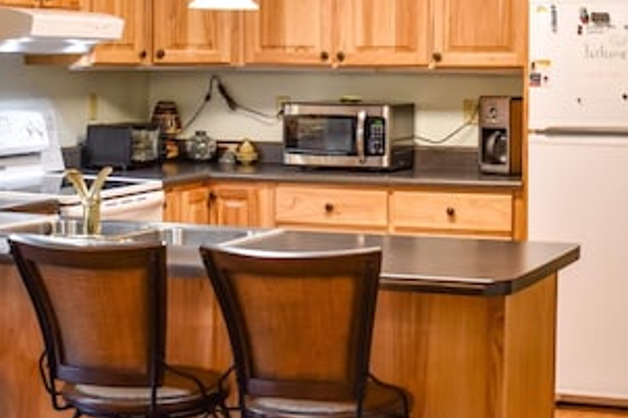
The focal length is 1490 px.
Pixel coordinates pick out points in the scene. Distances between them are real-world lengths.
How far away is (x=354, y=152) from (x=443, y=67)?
0.54 meters

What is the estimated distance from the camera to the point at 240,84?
7.02m

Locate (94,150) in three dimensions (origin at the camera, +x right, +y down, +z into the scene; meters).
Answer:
(-0.97, -0.26, 6.61)

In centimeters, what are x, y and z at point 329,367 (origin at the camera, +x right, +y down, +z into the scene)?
(4, 36, 342)

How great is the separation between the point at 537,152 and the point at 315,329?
2605 mm

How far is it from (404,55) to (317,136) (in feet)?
1.80

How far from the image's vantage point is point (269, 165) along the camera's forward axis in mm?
6925

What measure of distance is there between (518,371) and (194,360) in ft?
2.76

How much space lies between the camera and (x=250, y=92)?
7.00 metres

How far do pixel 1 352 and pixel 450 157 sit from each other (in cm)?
293

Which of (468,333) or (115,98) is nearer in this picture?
(468,333)

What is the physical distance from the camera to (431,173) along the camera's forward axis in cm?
640

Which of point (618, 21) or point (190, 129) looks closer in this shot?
point (618, 21)

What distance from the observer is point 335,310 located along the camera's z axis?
3.37m

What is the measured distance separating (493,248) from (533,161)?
1.82 m

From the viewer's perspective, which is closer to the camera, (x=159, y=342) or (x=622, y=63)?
(x=159, y=342)

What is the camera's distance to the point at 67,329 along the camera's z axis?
3.61 m

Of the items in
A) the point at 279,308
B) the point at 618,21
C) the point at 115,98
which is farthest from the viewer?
the point at 115,98

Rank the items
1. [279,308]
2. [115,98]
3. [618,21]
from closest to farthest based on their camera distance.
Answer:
[279,308] → [618,21] → [115,98]

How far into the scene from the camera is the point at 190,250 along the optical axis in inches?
155

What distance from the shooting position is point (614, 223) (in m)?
5.70

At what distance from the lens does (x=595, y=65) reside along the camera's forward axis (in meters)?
5.67

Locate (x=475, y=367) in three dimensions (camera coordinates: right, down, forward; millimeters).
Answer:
(396, 388, 3660)
